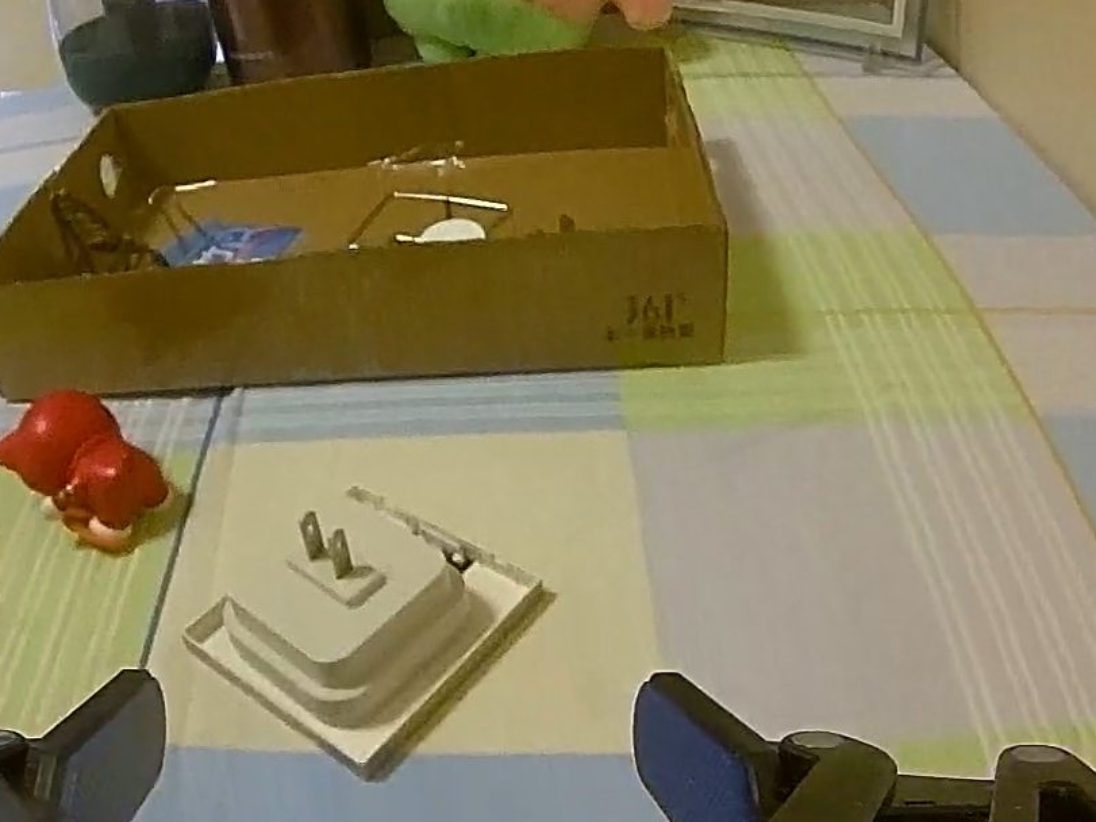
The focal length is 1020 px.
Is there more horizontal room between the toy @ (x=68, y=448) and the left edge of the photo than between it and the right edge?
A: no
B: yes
A: no
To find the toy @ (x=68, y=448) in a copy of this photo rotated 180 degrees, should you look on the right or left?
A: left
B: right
B: right
